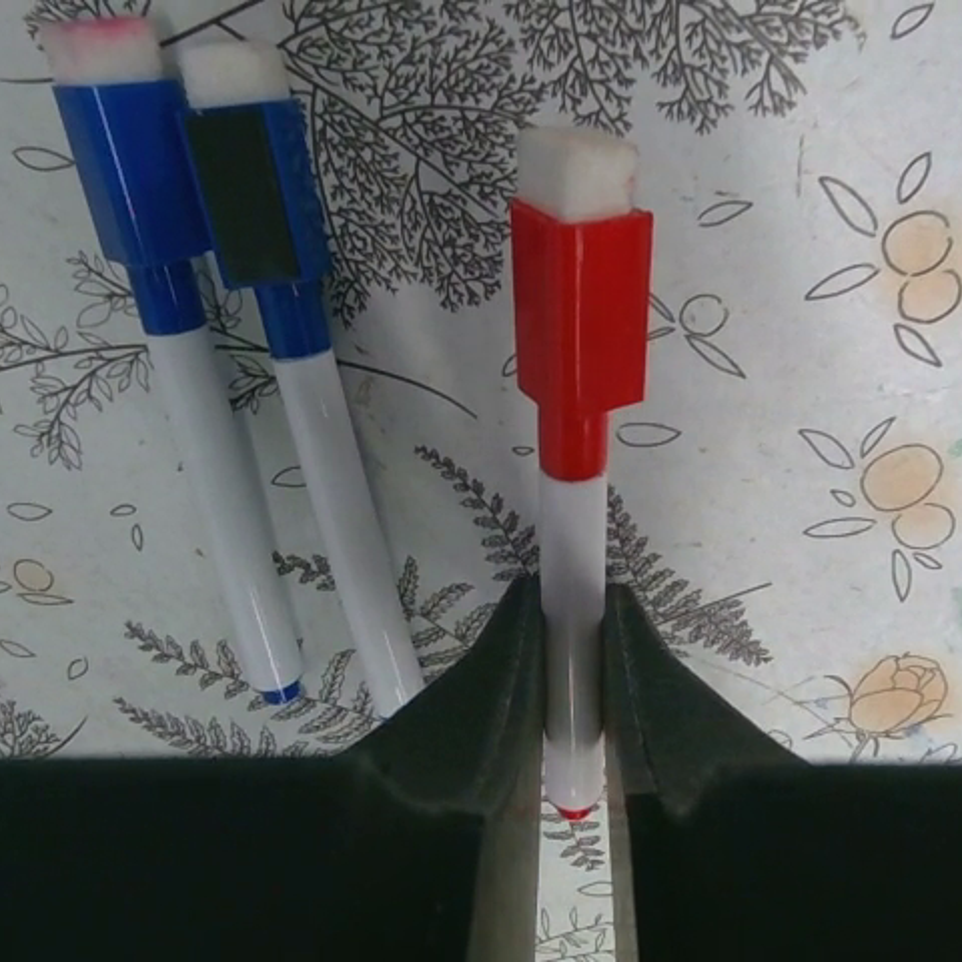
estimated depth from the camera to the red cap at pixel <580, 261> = 93mm.
